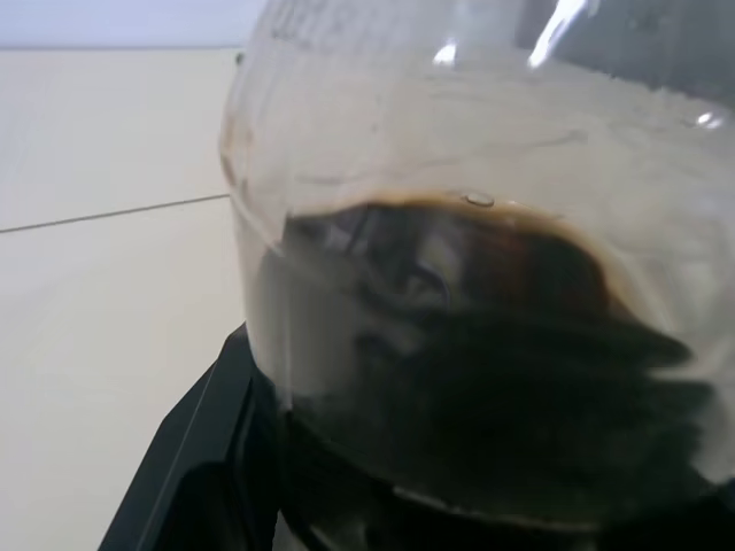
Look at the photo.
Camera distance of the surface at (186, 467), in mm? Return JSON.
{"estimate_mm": 60}

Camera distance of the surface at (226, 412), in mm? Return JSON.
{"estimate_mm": 66}

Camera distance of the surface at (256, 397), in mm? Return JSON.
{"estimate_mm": 69}

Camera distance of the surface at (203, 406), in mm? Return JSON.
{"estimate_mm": 67}

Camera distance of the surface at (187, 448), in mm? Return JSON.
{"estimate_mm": 62}

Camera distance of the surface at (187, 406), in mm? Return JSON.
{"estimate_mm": 68}

